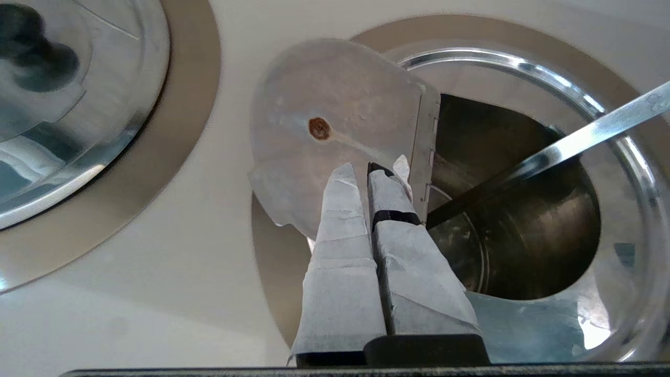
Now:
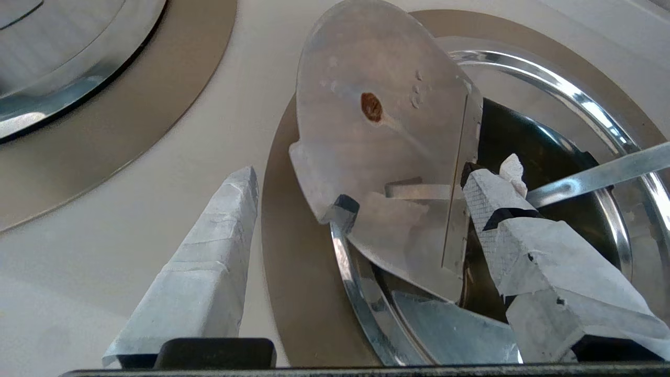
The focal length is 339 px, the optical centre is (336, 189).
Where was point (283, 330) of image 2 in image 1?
[276, 311]
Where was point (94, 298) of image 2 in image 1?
[140, 300]
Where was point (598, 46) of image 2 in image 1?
[562, 21]
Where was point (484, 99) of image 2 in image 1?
[442, 95]
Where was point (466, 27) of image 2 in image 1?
[422, 31]
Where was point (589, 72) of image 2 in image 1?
[549, 49]
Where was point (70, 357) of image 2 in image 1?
[129, 343]
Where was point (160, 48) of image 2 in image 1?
[166, 103]
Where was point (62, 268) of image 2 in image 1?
[116, 280]
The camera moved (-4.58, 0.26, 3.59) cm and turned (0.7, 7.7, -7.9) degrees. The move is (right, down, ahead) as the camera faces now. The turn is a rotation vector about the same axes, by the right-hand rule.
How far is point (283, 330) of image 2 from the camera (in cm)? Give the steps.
Match in image 1: (276, 311)
Lens distortion: small
With the camera's turn undone = (276, 311) rotated by (-0.7, -7.7, 7.9) degrees = (210, 307)
Shift in x = 210 - 283 = -73 px
Pixels from centre = 210 - 336 = -126 px
Depth = (focal length × move right - pixels from centre × move ahead) / shift = (339 × (-4.58) - (-126) × 3.59) / (-73) = (-1552.62 - (-452.34)) / (-73) = -1100.28 / (-73) = 15.1 cm
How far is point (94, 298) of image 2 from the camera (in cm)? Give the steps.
Match in image 1: (140, 300)
Lens distortion: small
With the camera's turn undone = (140, 300) rotated by (-0.7, -7.7, 7.9) degrees = (57, 281)
Shift in x = 57 - 94 = -37 px
Pixels from centre = 57 - 336 = -279 px
Depth = (focal length × move right - pixels from centre × move ahead) / shift = (339 × (-4.58) - (-279) × 3.59) / (-37) = (-1552.62 - (-1001.61)) / (-37) = -551.01 / (-37) = 14.9 cm
